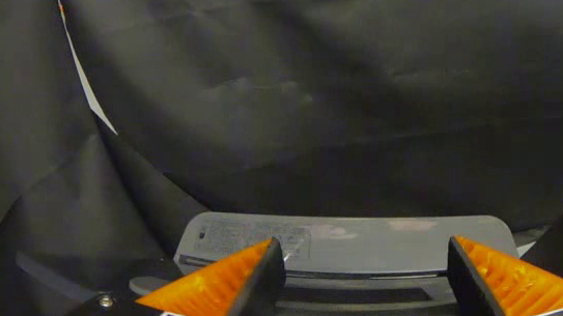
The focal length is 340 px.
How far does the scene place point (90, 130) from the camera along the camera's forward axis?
61.2cm

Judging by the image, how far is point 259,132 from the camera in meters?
0.655

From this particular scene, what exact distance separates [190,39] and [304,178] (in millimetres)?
396

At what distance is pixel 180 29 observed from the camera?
20.63 inches

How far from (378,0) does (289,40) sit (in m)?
0.174

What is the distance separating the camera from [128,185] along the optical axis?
0.708 metres

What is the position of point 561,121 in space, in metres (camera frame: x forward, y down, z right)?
(0.602, -0.075, 0.655)

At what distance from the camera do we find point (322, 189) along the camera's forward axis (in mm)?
751

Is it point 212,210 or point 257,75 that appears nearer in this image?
point 257,75

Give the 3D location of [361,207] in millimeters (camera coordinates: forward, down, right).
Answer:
(790, 139, 184)

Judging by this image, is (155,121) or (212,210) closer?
(155,121)

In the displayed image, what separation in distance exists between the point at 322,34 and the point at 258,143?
0.269 metres

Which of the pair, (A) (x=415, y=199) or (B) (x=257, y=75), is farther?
(A) (x=415, y=199)

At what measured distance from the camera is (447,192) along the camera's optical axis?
29.53 inches

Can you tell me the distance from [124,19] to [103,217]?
1.452 feet

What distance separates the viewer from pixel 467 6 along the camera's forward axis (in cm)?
48.0

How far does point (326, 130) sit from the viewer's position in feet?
2.147

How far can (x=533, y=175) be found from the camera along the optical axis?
712 mm

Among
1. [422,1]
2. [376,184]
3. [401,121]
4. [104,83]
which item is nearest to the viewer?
[422,1]

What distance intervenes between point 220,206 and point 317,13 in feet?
1.721

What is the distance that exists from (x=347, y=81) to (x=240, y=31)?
220 millimetres

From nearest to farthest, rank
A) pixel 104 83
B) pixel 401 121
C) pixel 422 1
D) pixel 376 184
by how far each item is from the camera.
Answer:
1. pixel 422 1
2. pixel 104 83
3. pixel 401 121
4. pixel 376 184

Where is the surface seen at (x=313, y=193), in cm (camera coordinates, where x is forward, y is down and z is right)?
(76.0, 9.1, 6.9)
